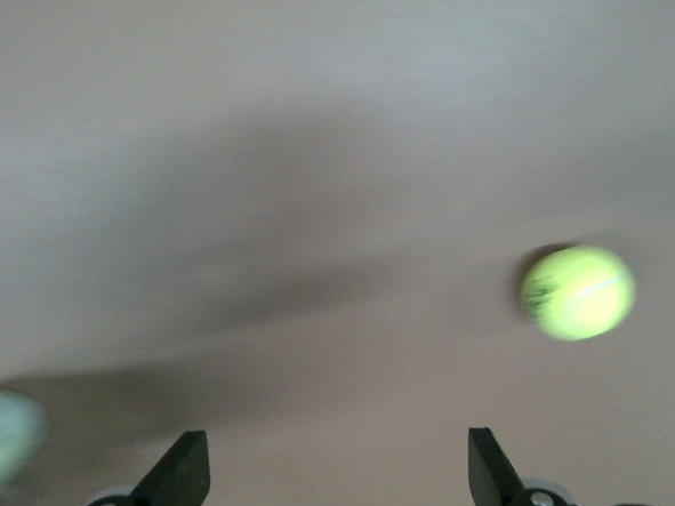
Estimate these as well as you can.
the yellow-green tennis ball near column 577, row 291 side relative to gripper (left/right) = right
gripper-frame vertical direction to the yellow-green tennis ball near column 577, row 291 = up
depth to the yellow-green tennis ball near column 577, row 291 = 30.5 centimeters
